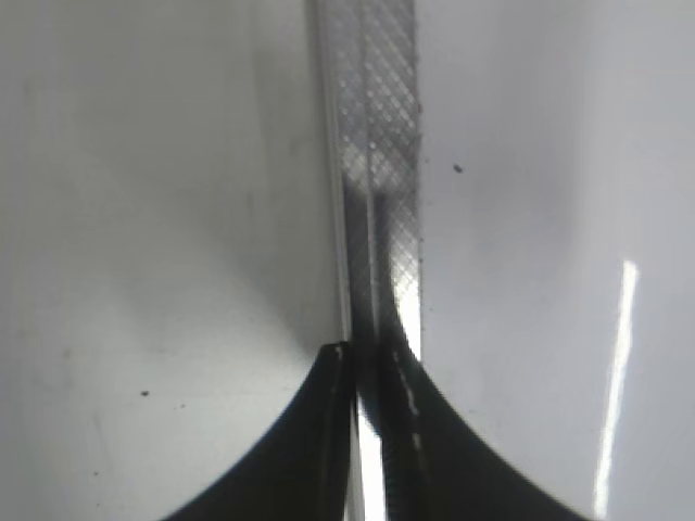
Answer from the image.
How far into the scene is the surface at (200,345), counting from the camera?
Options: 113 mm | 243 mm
113 mm
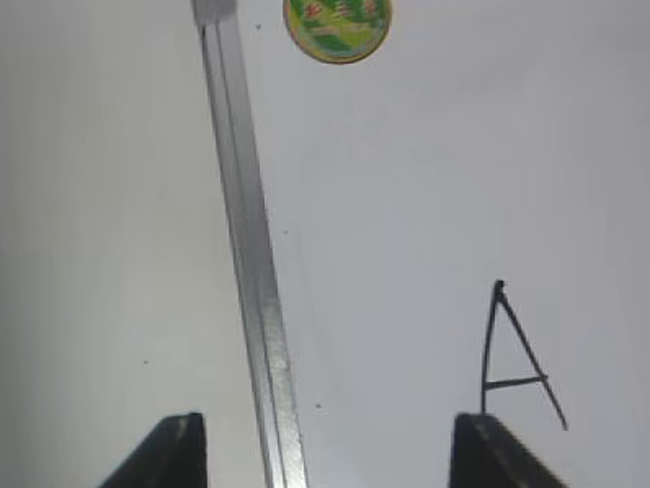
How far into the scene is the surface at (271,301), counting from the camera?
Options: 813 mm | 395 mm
395 mm
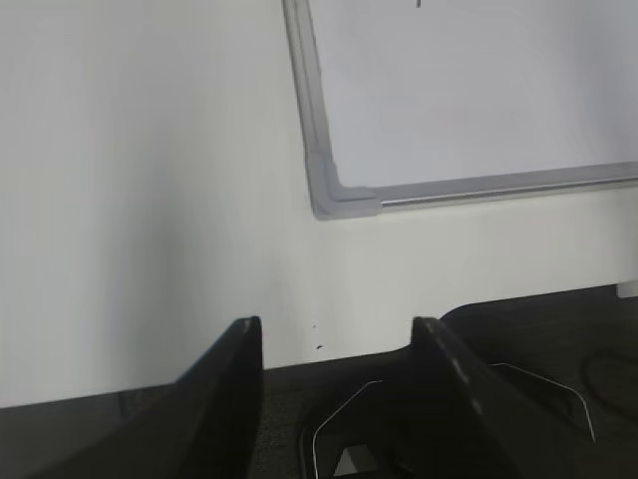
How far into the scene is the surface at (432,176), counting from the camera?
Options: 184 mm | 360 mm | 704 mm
360 mm
